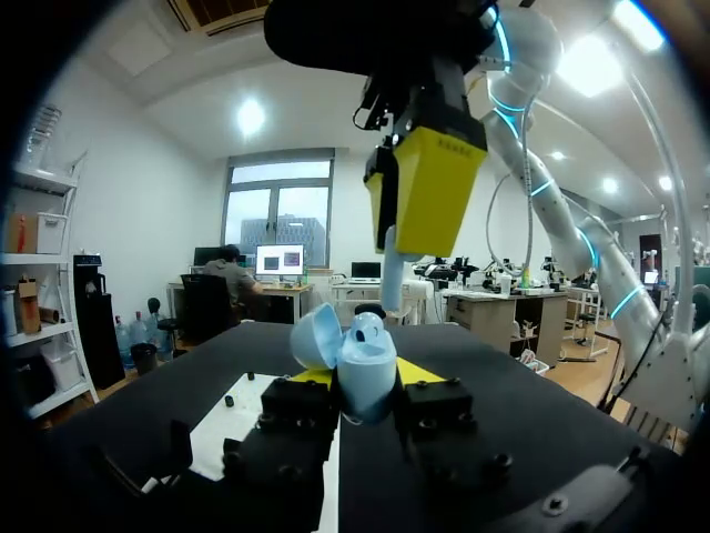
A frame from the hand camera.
### What's the camera's distance to the pale earbud at <394, 283>? Tell me briefly.
Depth: 0.08 m.

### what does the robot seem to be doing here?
it looks like two grippers are working together to put an earbud into or take it out of a small open case.

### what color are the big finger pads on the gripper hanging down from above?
they're yellow.

### Using depth, how far is the spot at <301, 193> from the pale earbud at <394, 283>? Tell me briefly.
About 3.09 m.

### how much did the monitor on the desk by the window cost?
can't tell, the photo doesn't show what anyone paid for it.

